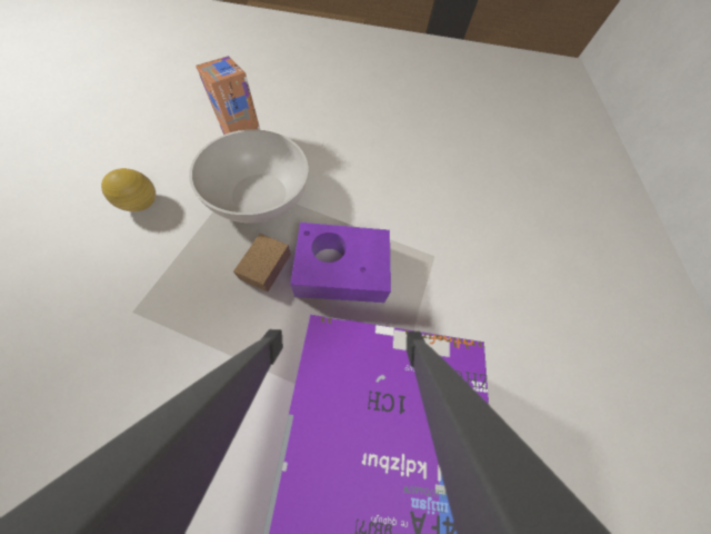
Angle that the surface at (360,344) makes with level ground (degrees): 0
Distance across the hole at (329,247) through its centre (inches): 1.7
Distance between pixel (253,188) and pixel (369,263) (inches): 8.9
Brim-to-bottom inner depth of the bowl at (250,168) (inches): 2.0
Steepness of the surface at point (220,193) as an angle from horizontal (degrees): 39
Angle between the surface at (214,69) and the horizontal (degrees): 0
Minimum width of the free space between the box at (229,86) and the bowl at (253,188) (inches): 0.5
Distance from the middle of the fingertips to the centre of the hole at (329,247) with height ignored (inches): 5.6
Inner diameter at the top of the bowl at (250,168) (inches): 5.8
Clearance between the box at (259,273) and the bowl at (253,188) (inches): 0.6
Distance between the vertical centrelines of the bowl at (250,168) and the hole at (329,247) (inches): 6.2
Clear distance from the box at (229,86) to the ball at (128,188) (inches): 5.1
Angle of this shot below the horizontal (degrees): 64
